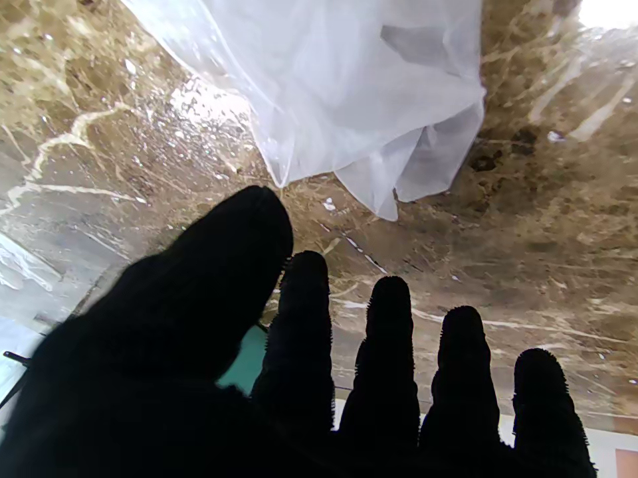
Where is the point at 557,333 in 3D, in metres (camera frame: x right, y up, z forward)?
(0.159, -0.063, 0.223)

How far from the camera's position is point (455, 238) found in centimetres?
18.1

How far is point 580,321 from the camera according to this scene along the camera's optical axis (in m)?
0.20

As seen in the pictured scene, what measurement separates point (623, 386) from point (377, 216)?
252 mm

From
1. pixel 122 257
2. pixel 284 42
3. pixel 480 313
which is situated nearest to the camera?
pixel 284 42

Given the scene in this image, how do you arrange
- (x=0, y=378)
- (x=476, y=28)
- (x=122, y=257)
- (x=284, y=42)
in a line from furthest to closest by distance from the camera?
(x=0, y=378)
(x=122, y=257)
(x=284, y=42)
(x=476, y=28)

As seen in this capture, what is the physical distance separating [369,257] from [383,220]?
4.1 cm

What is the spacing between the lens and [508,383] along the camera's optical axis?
1.028 feet

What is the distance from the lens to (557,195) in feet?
0.46

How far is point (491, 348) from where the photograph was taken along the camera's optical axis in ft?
0.88

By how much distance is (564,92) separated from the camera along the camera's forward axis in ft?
0.36

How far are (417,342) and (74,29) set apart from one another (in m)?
0.29

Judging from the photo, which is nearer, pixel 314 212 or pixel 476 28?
pixel 476 28

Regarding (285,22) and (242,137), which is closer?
(285,22)

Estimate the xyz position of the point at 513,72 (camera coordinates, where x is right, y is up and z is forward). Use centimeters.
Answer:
(6.2, 5.3, 11.0)

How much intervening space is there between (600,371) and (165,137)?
328mm

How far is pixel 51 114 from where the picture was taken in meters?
0.21

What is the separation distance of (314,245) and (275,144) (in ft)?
0.29

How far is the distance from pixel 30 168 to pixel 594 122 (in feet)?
1.05

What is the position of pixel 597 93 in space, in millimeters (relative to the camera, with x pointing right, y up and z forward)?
(88, 46, 106)

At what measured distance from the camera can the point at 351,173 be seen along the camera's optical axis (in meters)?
0.15

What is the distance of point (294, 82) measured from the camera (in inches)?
5.28

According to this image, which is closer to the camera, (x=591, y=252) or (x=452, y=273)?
(x=591, y=252)
